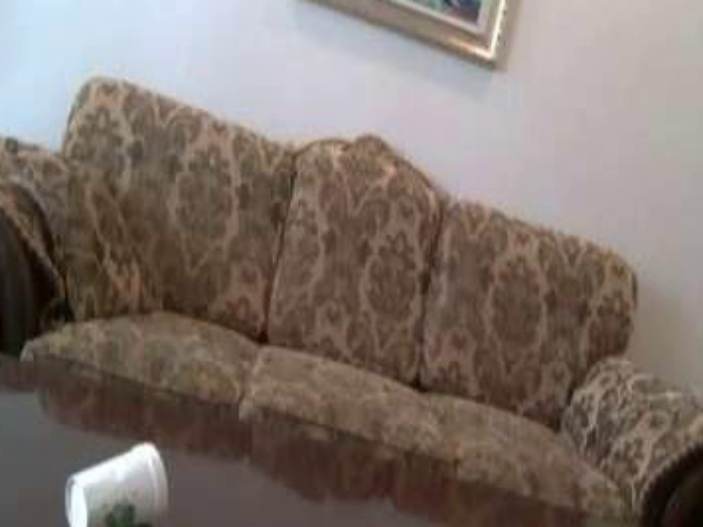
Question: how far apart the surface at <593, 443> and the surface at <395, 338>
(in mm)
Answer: 699 mm

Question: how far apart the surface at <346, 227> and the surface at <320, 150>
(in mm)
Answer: 231 mm

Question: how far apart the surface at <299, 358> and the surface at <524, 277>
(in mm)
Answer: 836 mm

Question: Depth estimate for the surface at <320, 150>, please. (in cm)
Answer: 230.6 cm

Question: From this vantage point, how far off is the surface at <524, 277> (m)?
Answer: 2.264 m

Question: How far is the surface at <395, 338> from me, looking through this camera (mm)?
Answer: 2221 mm

